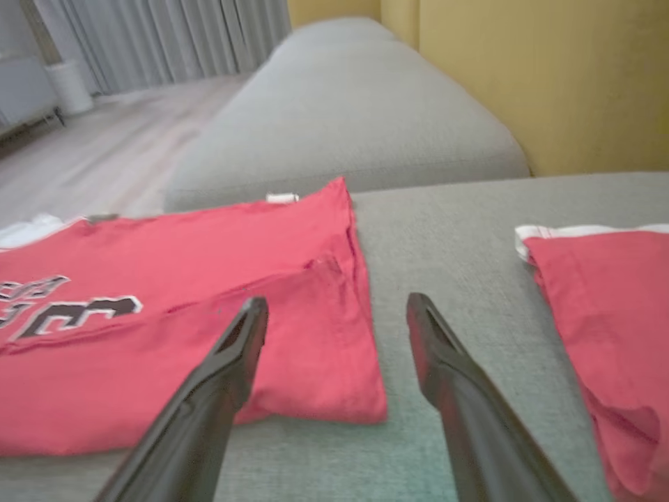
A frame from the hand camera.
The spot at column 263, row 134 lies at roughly 0.56 m from the camera.
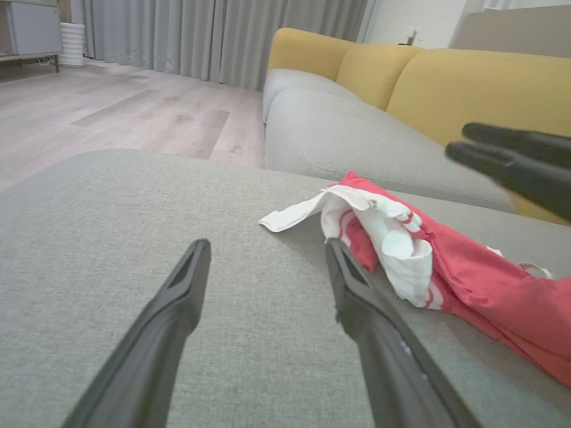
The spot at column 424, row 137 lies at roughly 1.03 m from the camera.
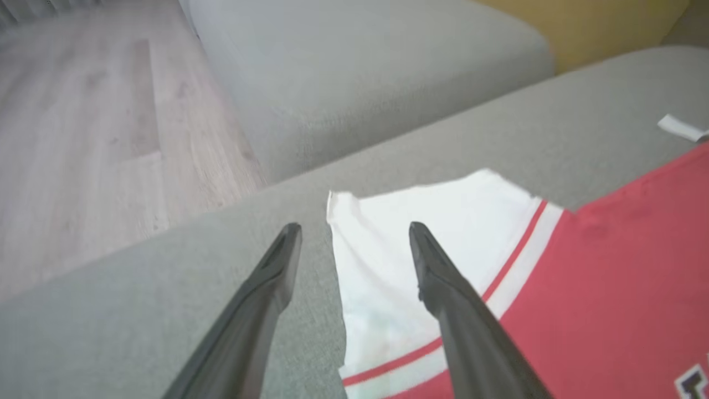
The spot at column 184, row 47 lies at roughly 1.36 m from the camera.
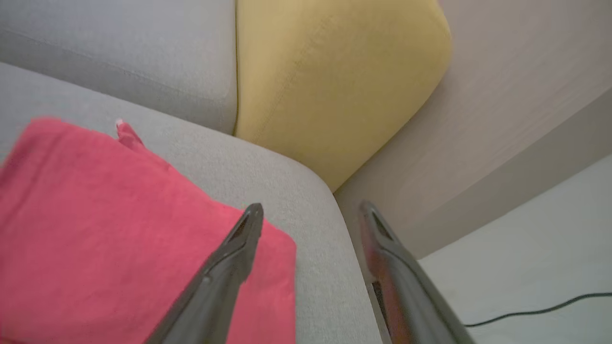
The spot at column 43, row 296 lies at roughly 0.11 m from the camera.
